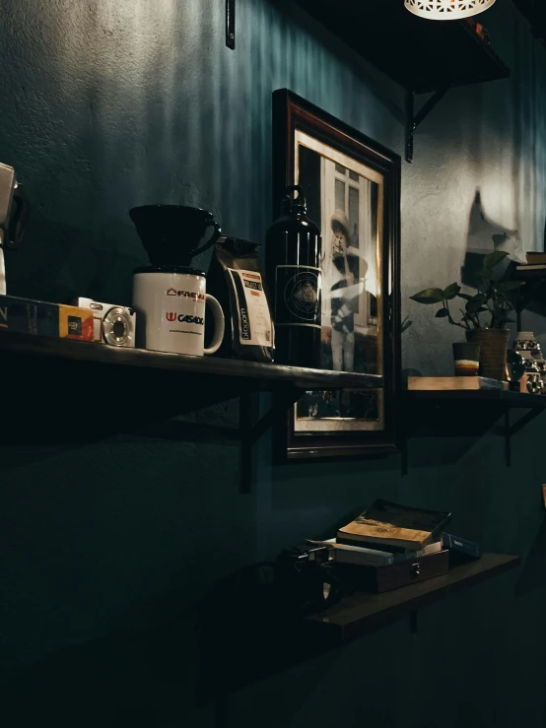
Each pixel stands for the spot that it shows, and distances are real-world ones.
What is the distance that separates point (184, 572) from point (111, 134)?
848 mm

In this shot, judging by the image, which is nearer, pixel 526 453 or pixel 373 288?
pixel 373 288

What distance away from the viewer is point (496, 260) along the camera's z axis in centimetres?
269

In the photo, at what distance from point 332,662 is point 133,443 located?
3.30 feet

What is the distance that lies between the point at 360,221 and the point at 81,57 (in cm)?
108

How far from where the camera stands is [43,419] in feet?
4.43

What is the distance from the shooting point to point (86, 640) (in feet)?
4.66

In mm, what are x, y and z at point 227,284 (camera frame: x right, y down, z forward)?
(-83, -145, 1516)

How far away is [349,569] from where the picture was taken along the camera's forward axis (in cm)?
198

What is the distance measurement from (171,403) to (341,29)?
1234 millimetres

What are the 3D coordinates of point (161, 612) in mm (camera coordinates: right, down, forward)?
(-212, 472, 1583)

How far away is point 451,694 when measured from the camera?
2850mm

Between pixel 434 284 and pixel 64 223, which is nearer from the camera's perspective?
pixel 64 223

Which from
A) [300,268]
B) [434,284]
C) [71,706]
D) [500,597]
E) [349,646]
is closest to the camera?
[71,706]

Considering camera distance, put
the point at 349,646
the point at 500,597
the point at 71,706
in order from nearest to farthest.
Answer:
the point at 71,706 → the point at 349,646 → the point at 500,597

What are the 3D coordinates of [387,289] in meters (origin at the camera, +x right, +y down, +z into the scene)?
(0.34, -0.22, 2.45)

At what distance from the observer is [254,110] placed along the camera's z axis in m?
1.93

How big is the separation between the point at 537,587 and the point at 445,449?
123cm

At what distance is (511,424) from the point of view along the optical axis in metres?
3.45

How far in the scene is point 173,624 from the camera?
162 centimetres

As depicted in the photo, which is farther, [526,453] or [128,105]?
[526,453]

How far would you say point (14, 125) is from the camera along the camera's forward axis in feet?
4.31

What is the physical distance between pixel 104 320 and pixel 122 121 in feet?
1.58
